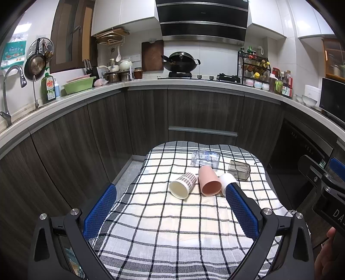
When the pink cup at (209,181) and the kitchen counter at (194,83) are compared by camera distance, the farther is the kitchen counter.
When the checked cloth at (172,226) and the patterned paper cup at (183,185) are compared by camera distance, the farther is the patterned paper cup.
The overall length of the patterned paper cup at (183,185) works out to 10.1 centimetres.
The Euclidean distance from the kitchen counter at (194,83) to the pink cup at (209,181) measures 73.1 centimetres.
